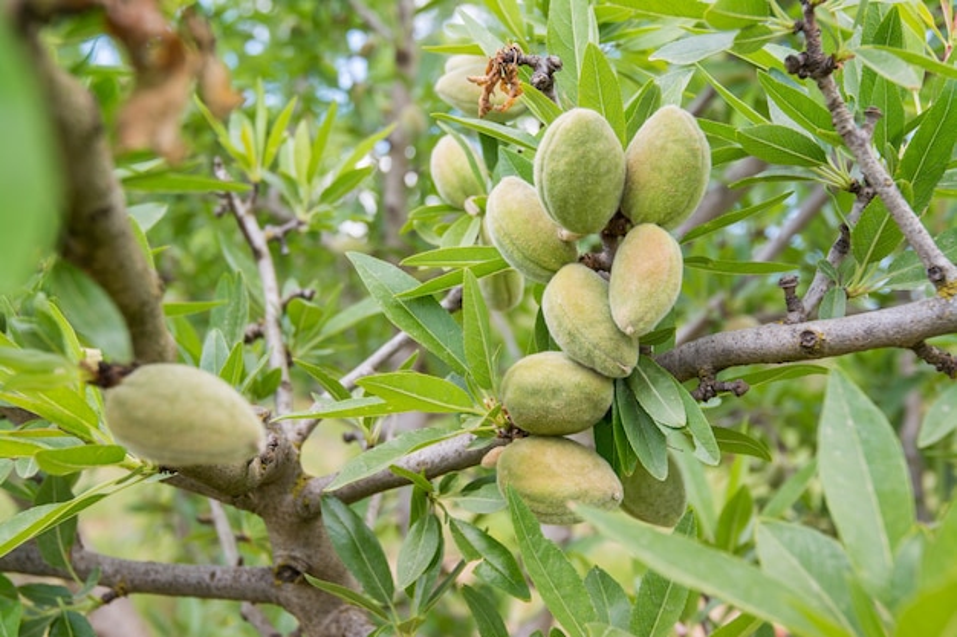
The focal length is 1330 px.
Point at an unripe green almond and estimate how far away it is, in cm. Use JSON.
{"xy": [182, 417], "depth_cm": 31.1}
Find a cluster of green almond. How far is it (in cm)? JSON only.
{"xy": [593, 300], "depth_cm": 40.9}
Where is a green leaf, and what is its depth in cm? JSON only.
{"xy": [864, 480], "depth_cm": 31.6}
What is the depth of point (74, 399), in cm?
40.2
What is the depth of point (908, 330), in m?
0.391
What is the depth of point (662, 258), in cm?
39.4
